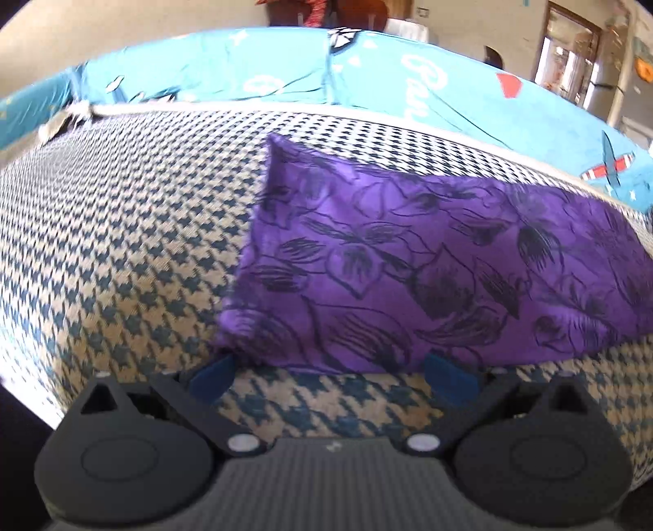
Estimate the distance from the camera to the point at (500, 380). 3.2 in
Check whether the distance from the camera to the point at (413, 413) is below 4 in. no
Please give distance of the point at (369, 349) from the point at (437, 403). 2.0 in
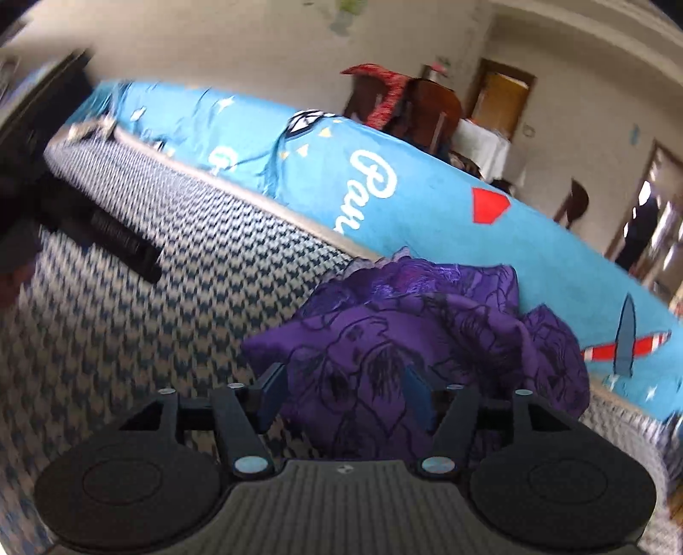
Estimate the distance from the camera to the point at (419, 140). 54.2 in
Check whether the distance from the camera to the point at (566, 138) is below 80 in. no
Please give distance of the point at (563, 119) from the point at (130, 253). 166.7 in
